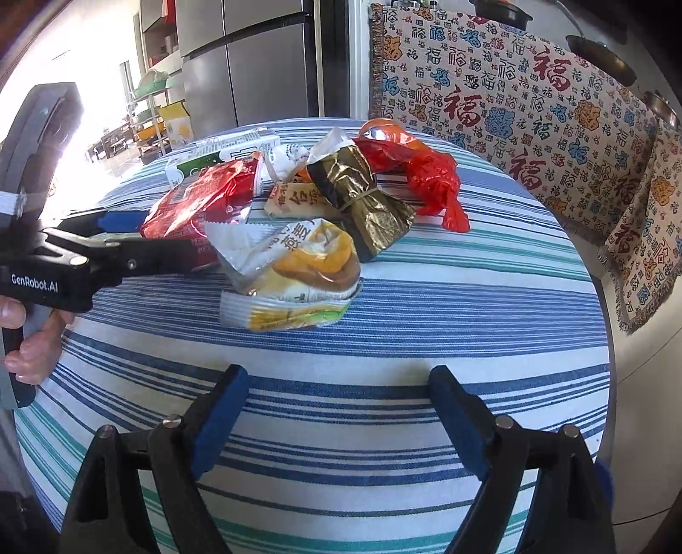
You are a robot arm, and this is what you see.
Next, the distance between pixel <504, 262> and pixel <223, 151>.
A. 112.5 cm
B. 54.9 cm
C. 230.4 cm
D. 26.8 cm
D.

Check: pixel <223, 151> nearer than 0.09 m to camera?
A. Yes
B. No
B.

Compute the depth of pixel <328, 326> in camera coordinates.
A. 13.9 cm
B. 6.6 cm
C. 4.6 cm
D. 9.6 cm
A.

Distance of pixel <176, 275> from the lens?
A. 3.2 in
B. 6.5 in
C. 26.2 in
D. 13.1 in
B.

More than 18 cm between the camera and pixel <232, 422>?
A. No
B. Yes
A.

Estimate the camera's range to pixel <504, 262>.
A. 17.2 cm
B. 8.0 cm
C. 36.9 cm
A.

